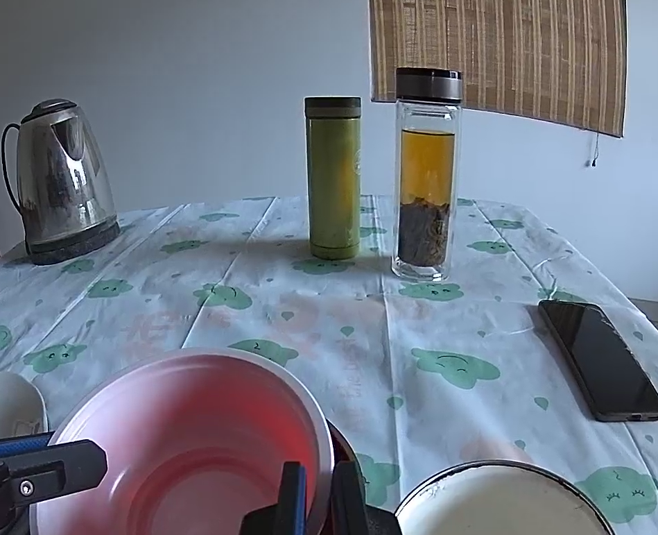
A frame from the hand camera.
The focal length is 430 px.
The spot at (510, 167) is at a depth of 1.7 m.
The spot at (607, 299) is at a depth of 0.4 m.
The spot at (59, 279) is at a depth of 0.5 m.
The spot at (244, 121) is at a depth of 1.7 m.
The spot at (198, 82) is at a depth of 1.6 m.
